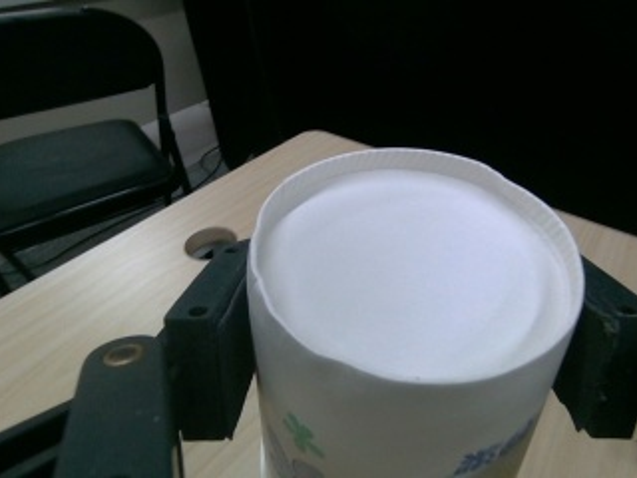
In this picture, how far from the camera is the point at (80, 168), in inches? I'd say 39.9 inches.
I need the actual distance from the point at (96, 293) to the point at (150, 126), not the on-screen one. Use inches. About 55.6 inches, straight-line.
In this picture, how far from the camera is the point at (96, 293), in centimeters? The point at (96, 293) sits about 37.5 centimeters away.
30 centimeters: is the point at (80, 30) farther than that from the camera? yes
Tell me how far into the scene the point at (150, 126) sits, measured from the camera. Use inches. The point at (150, 126) sits about 64.5 inches away.
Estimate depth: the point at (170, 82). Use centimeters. 167.3 centimeters.
